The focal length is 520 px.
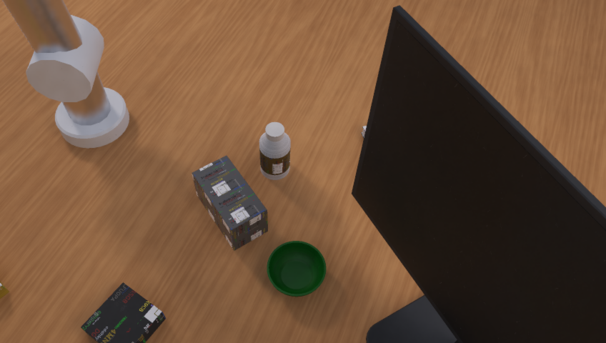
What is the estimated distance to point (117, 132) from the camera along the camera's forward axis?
918mm

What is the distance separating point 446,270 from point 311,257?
0.246m

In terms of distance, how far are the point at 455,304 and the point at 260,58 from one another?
0.648m

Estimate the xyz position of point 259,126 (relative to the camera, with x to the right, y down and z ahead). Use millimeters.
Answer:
(-82, -84, 961)

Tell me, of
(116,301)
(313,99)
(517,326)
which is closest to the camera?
(517,326)

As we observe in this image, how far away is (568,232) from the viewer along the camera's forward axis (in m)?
0.412

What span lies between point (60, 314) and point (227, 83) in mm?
509

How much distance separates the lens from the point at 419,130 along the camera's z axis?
1.783ft

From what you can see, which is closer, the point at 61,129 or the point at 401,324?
the point at 401,324

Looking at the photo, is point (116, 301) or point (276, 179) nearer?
point (116, 301)

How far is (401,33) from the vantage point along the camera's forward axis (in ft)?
1.655

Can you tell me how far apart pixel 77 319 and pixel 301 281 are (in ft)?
1.075

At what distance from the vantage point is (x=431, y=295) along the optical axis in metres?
0.675

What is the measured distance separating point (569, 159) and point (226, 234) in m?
0.635

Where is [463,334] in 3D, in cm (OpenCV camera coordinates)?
(19.8, 20.0, 63.8)

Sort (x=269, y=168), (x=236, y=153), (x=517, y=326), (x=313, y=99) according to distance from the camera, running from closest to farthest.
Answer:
(x=517, y=326) < (x=269, y=168) < (x=236, y=153) < (x=313, y=99)

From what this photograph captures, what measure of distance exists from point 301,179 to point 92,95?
37.6cm

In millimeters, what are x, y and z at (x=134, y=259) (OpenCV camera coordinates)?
(-260, 136, 800)

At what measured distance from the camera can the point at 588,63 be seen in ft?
3.595

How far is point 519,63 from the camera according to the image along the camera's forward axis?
42.79 inches

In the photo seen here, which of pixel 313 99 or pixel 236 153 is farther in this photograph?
pixel 313 99

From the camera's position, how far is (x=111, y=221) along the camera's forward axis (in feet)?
2.742

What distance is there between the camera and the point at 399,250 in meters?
0.706
